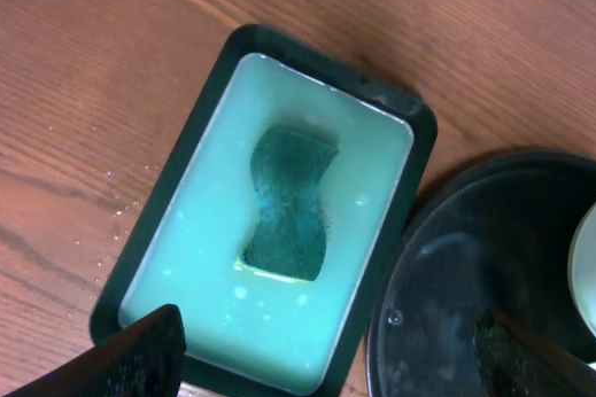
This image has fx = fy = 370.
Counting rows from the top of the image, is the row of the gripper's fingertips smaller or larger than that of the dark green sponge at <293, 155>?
larger
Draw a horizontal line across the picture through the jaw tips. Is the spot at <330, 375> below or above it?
below
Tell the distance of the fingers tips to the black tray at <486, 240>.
11.7 inches
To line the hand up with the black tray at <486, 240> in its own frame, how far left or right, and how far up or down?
right 5.8 inches; down 4.8 inches
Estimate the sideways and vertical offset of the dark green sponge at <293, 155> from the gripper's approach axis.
left 1.2 inches; down 1.3 inches
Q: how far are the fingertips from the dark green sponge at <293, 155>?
8.8 inches
